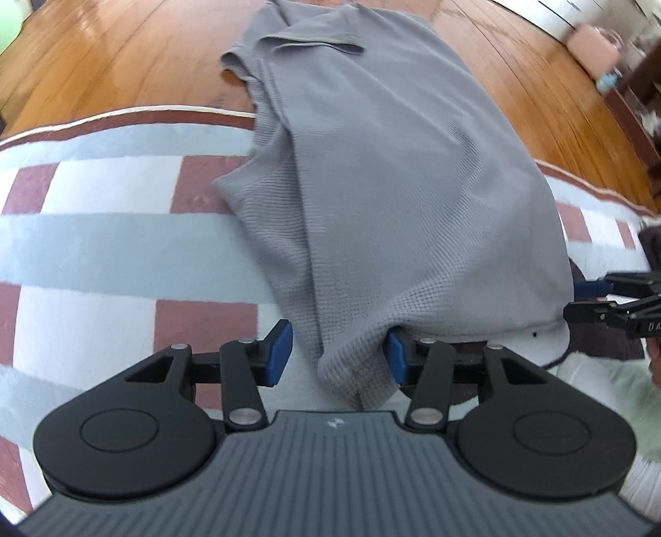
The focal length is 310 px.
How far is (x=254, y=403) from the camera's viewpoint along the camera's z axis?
0.067 m

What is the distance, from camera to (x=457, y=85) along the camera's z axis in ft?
0.795

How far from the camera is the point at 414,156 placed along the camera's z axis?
0.628 ft

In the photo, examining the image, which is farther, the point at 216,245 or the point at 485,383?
the point at 216,245

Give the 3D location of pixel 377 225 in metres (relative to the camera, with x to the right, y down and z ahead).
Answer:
(0.025, -0.028, 0.171)

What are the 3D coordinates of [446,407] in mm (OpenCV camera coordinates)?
(26, 31, 64)

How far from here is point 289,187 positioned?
7.06 inches

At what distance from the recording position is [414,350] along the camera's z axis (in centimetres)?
10.8

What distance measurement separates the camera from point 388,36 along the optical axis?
0.260m

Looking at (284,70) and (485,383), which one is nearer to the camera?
(485,383)

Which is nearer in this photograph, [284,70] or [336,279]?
[336,279]

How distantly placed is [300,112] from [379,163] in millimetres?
69

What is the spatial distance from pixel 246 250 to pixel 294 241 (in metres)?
0.035

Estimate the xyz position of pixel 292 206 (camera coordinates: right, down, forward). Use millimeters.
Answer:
(-24, -41, 177)

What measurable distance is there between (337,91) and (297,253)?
13.7 cm

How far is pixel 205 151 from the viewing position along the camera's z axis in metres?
0.200

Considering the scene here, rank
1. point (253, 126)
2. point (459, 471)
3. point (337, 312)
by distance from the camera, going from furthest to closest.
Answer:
1. point (253, 126)
2. point (337, 312)
3. point (459, 471)

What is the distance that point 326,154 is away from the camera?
0.589 ft

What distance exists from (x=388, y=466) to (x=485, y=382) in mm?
49

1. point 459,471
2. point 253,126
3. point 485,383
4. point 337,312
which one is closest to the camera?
point 459,471

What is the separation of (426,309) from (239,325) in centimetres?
10.3

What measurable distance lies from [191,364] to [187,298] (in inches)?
3.63

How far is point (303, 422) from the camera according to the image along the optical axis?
0.061 metres
